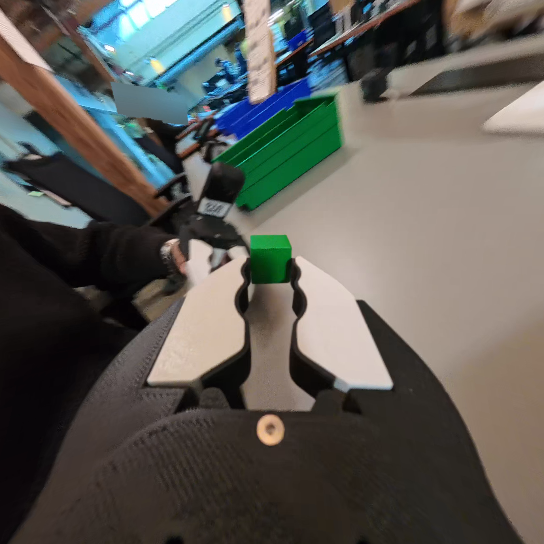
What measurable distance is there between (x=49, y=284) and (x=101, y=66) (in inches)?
254.05

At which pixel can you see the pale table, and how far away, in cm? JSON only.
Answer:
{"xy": [412, 235], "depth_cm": 27.6}

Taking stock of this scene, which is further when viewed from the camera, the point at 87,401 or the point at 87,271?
the point at 87,271

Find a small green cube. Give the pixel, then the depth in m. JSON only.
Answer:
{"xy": [270, 259], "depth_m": 0.139}

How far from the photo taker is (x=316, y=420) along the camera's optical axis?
2.06 inches

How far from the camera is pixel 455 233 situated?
25.0 centimetres

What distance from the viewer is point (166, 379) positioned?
0.211ft

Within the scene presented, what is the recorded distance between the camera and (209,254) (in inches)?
11.24

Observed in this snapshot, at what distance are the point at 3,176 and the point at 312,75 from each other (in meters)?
5.375

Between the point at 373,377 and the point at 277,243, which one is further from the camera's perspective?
the point at 277,243

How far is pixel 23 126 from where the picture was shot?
4.243 m

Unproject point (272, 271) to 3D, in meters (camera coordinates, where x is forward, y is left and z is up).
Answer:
(0.141, -0.001, 0.001)

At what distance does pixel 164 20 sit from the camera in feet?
15.820

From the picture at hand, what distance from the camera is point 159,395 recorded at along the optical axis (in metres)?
0.060

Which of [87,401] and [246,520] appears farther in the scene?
[87,401]

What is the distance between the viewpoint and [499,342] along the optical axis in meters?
0.174

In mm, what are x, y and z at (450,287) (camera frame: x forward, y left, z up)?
(216, -170, -14)

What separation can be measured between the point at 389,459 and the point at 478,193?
34.0 cm

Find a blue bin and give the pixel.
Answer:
[265, 108]

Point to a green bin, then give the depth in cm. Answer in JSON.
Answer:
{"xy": [288, 159], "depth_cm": 49.9}

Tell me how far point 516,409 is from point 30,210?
4975 mm
